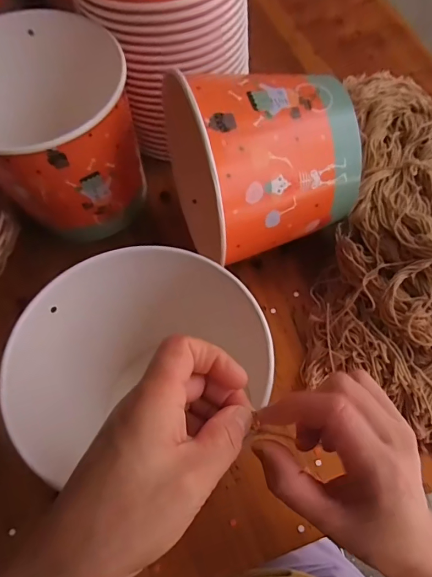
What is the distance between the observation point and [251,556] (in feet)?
0.98

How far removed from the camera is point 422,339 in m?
0.32

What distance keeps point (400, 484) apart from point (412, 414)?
0.17m

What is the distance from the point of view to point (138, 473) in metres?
0.16

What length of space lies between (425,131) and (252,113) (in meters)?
0.20

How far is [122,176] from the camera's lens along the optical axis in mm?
432

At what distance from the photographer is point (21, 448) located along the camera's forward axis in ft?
0.76

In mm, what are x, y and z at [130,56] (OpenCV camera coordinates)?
(-71, -200, 420)

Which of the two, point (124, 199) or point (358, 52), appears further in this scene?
point (358, 52)

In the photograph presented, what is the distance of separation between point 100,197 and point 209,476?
31.7 cm

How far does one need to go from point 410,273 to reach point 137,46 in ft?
1.03

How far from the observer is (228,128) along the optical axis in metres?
0.32

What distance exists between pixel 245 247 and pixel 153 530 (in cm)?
24.6

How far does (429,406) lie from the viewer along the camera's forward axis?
12.48 inches

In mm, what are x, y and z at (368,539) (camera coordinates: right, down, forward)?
(81, 132, 186)

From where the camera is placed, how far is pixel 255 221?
1.123ft

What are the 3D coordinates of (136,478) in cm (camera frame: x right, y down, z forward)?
(-3.2, 7.9, 16.0)

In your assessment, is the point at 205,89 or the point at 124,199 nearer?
the point at 205,89

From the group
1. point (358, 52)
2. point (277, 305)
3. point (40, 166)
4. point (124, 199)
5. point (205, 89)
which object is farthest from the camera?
point (358, 52)

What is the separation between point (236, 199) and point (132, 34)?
190mm

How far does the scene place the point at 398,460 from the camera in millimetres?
183

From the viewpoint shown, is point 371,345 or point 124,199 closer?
point 371,345

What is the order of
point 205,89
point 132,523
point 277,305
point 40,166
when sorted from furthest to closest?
point 277,305
point 40,166
point 205,89
point 132,523
